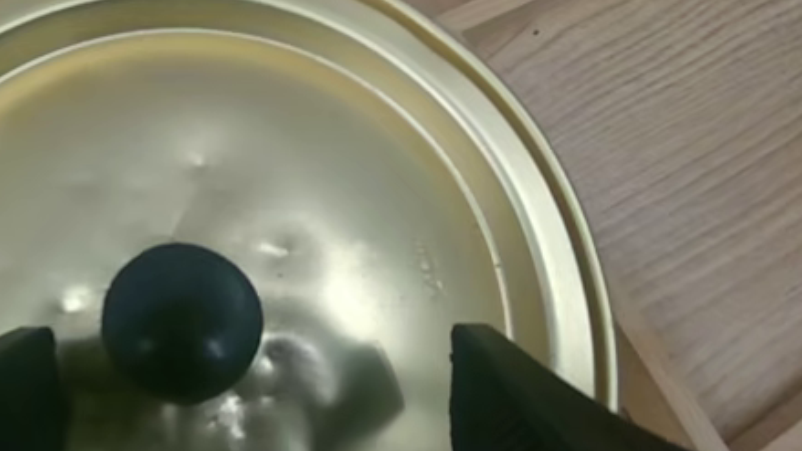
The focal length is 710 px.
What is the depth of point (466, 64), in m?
0.16
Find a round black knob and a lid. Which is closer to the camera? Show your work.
Round black knob: at (183, 322), depth ≈ 10.7 cm
Lid: at (335, 198), depth ≈ 14.7 cm
Depths: 10.7 < 14.7
Answer: round black knob
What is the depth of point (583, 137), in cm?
23.3
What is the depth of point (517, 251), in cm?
15.1
